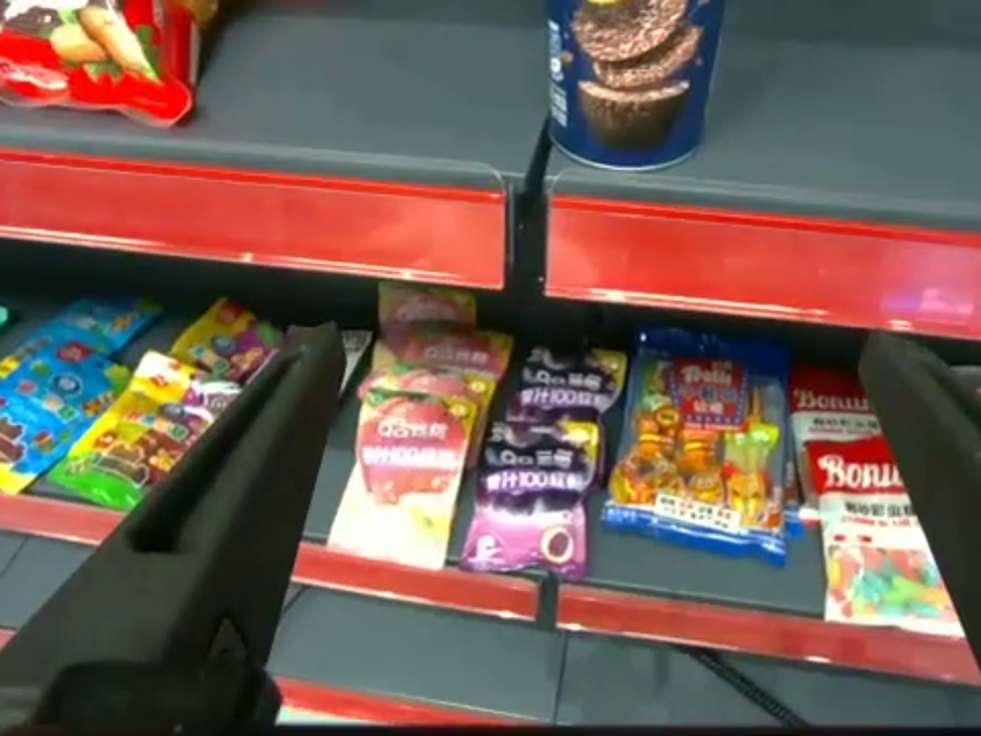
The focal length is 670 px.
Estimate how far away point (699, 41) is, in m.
0.238
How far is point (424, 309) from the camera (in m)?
0.751
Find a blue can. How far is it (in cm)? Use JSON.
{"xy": [634, 76], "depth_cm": 24.3}
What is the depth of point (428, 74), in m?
0.326
